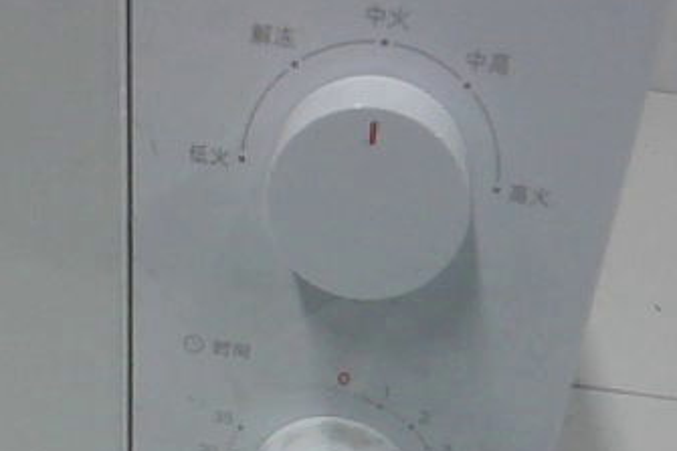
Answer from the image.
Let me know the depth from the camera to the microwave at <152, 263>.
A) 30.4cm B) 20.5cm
B)
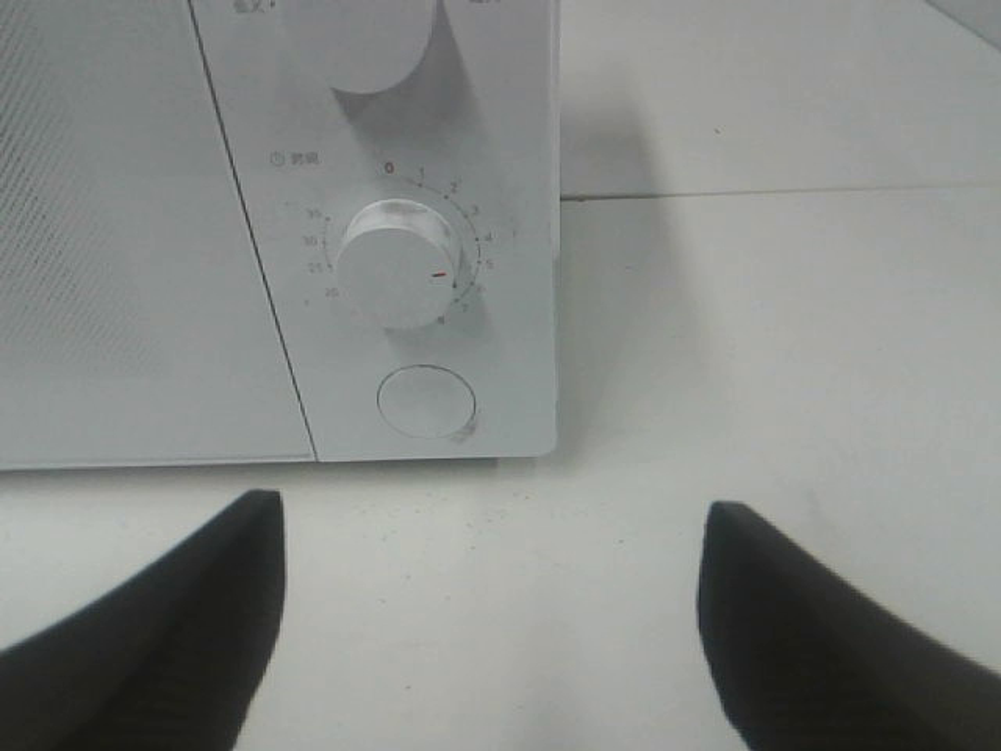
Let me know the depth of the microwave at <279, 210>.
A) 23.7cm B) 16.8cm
A)
